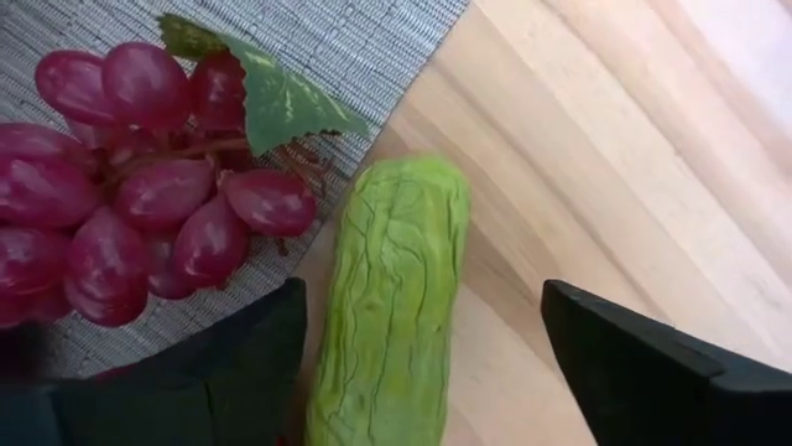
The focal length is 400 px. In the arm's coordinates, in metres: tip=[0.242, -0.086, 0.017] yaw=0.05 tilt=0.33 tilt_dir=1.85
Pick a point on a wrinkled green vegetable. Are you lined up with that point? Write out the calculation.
Wrinkled green vegetable: pixel (390, 297)
Where the gripper would land: (432, 293)
Offset right in the picture ≈ -0.010 m
Offset up in the picture ≈ 0.000 m
Picture right, in the arm's axes = (cos(yaw), sin(yaw)) = (cos(0.05), sin(0.05)) = (0.999, 0.050)
Picture up, in the arm's axes = (-sin(yaw), cos(yaw)) = (-0.050, 0.999)
Move = offset right · picture right + offset up · picture up = -0.010 · (0.999, 0.050) + 0.000 · (-0.050, 0.999) = (-0.010, -0.001) m
New position = tip + move = (0.242, -0.086) + (-0.010, -0.001) = (0.232, -0.087) m
Length of the move = √((-0.010)² + (-0.001)²) = 0.010 m
Lined up (within 0.02 m)? 0.010 < 0.02, so yes
